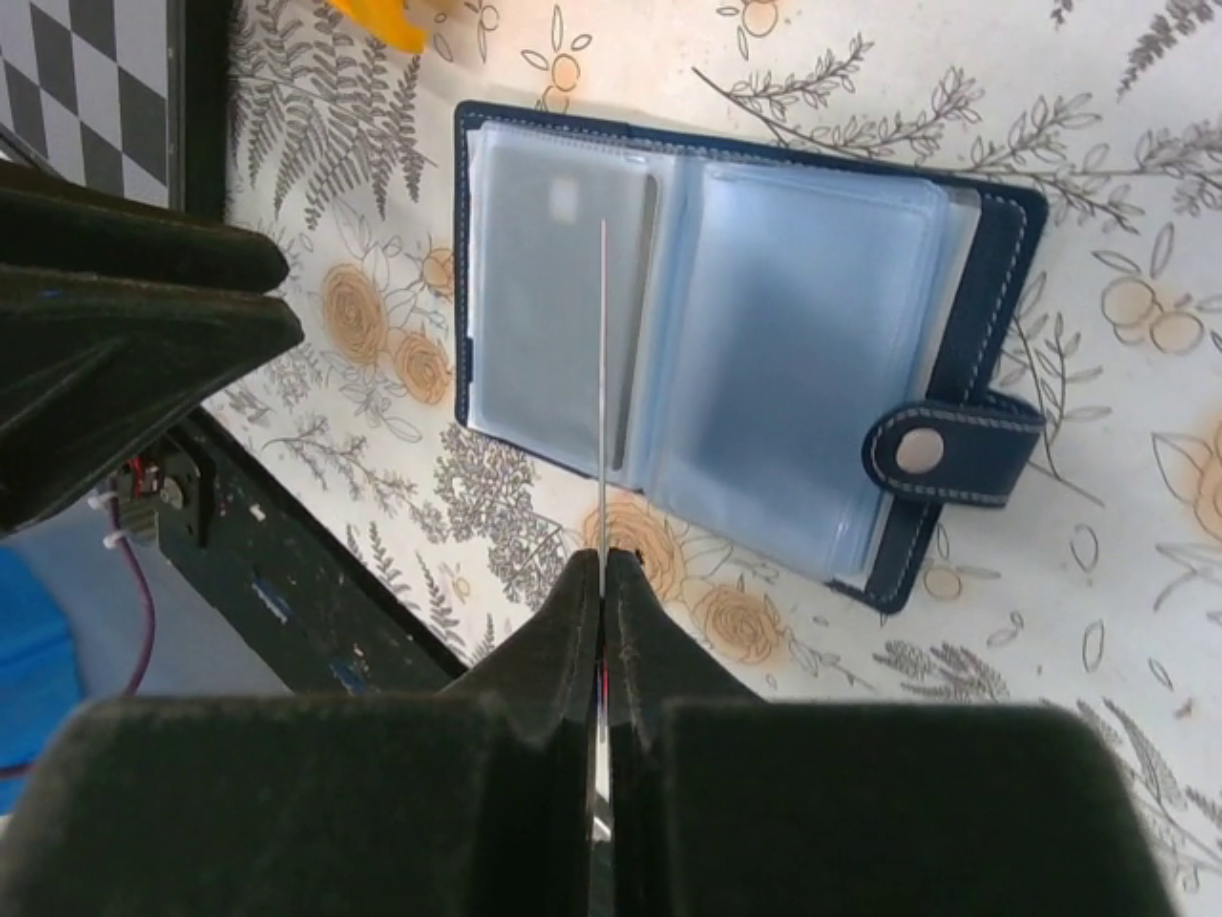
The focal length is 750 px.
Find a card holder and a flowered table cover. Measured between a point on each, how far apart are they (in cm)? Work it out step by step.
Card holder: at (808, 306), depth ~ 17.4 cm
Flowered table cover: at (1075, 600), depth ~ 17.2 cm
Difference across the image ~ 9.2 cm
Depth difference = 17.4 - 17.2 = 0.2 cm
Total distance = sqrt(difference across the image**2 + depth difference**2) = sqrt(9.2**2 + 0.2**2) = 9.2 cm
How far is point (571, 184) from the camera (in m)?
0.202
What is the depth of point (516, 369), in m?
0.236
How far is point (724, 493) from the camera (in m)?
0.200
